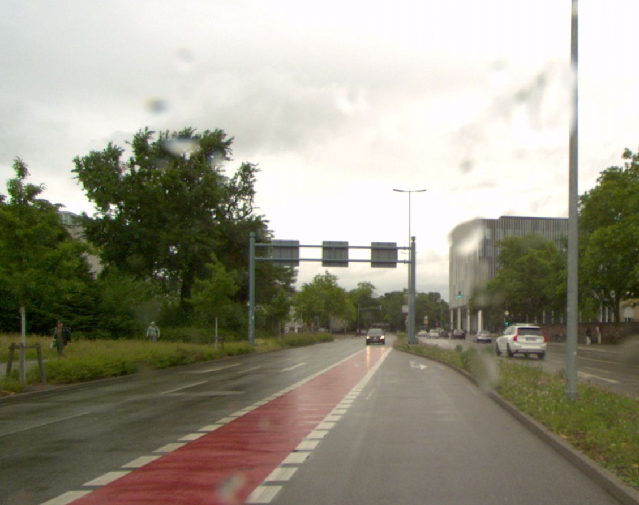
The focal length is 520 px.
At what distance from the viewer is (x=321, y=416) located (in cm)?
983

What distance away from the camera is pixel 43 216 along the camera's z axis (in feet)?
53.2

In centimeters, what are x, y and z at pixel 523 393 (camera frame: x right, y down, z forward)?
(443, 299, 1025)

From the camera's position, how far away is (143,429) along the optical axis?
9.56m

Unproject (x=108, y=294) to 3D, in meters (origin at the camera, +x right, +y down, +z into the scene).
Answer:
(-12.86, 2.93, 36.27)

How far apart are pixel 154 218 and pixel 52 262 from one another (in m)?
30.3

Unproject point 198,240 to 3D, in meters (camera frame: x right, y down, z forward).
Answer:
(-8.70, -0.63, 43.06)

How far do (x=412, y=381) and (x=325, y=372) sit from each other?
523 centimetres

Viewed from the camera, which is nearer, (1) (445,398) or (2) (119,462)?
(2) (119,462)

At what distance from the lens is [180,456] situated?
728 cm

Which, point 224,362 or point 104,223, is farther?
point 104,223

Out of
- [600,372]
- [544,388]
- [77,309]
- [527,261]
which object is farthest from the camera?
[527,261]

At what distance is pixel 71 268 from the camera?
16800 mm

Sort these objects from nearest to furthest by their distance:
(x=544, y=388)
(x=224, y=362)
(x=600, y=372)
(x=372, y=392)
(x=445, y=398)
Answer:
(x=544, y=388) → (x=445, y=398) → (x=372, y=392) → (x=600, y=372) → (x=224, y=362)

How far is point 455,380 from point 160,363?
1174 centimetres

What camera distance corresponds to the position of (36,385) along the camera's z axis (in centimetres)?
1626

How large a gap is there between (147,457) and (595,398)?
26.1 ft

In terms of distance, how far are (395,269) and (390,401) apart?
24430 millimetres

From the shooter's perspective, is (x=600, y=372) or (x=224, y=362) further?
(x=224, y=362)

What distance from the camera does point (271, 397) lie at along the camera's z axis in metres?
13.1

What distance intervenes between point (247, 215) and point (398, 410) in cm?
3825

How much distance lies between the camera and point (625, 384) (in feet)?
43.7

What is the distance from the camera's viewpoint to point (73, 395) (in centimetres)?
1549
